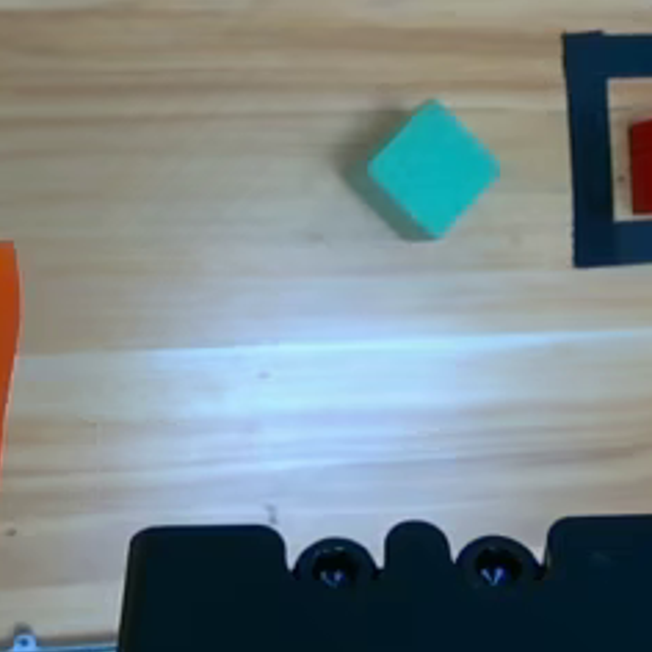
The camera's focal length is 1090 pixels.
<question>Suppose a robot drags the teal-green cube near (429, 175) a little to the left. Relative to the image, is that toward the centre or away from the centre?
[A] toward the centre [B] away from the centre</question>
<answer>A</answer>
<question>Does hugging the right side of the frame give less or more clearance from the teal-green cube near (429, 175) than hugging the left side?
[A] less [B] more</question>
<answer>A</answer>
